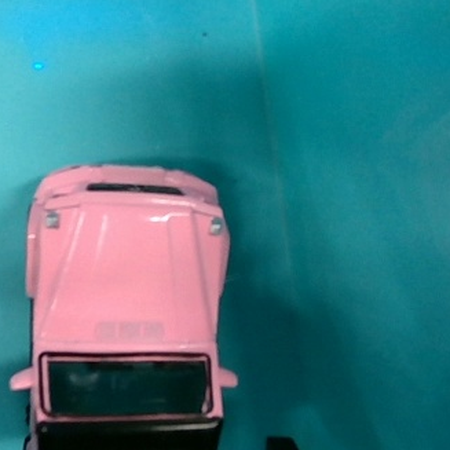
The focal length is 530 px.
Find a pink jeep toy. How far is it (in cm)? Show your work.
Location: (125, 380)
Opposite edges: (15, 374), (234, 374)
Span in pixels = 234 - 15 = 219 px
Physical span ≈ 5.6 cm
Distance = focal length * physical span / span in pixels = 530 * 5.6 / 219 = 13.6 cm
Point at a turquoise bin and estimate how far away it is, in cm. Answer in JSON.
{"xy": [373, 84], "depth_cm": 10.6}
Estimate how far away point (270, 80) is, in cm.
14.6
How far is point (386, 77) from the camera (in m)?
0.102
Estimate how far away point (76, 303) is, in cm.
12.8
